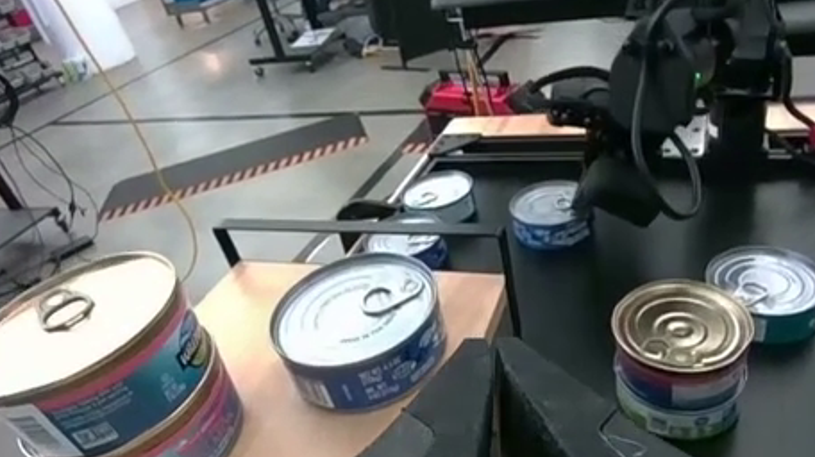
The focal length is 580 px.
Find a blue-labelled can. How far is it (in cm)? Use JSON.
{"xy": [354, 331], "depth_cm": 27.4}
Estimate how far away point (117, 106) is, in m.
4.53
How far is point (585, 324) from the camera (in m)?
0.50
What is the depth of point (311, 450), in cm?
25.9
